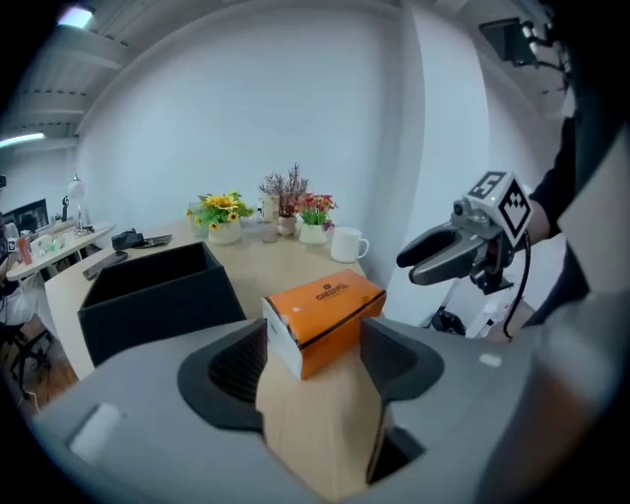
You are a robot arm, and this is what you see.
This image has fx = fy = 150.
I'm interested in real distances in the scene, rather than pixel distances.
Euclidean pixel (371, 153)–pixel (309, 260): 82.2 cm
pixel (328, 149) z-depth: 80.5 cm
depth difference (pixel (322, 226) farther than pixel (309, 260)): 9.8 cm
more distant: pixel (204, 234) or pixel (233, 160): pixel (233, 160)
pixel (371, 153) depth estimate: 80.2 cm
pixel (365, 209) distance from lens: 94.1 cm
